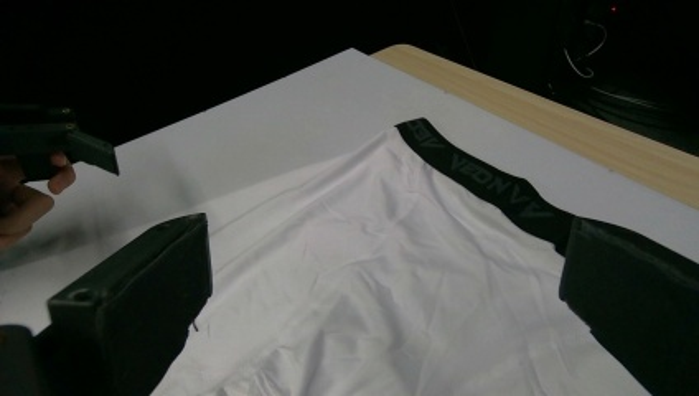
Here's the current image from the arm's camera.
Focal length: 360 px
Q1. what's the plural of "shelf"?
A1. The plural of "shelf" is "shelves".

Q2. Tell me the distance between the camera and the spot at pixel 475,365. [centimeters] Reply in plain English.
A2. It's roughly 21.3 centimetres from the lens.

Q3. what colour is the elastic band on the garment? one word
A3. Black

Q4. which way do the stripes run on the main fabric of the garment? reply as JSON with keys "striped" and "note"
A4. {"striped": false, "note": "The main fabric has no stripes, it's plain white."}

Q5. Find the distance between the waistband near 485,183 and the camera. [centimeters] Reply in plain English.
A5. 30.6 centimetres, roughly.

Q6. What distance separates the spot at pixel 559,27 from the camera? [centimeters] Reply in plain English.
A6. It's 123.8 centimetres away.

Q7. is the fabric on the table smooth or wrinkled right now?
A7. It's wrinkled, with creases running across it.

